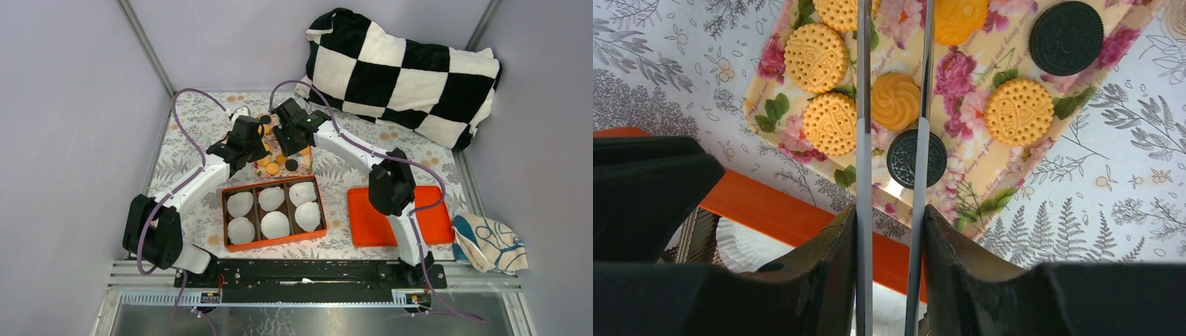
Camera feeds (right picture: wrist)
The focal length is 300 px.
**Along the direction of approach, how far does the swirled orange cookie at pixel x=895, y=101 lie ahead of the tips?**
about 9.5 centimeters

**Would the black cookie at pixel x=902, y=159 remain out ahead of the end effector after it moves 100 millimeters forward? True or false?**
false

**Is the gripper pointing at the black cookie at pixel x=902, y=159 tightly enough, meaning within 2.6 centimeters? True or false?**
false

